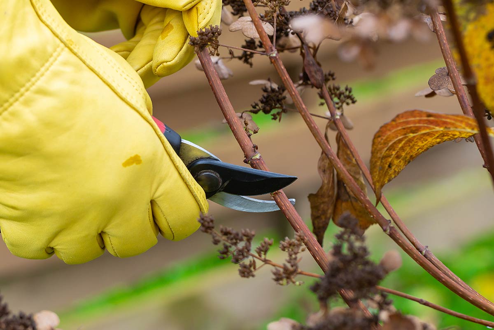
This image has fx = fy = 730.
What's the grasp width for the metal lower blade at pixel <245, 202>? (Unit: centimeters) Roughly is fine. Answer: ~1 centimetre
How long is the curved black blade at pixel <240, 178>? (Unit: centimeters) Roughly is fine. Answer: ~7 centimetres
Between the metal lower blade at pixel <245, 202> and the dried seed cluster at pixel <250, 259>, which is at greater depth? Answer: the metal lower blade
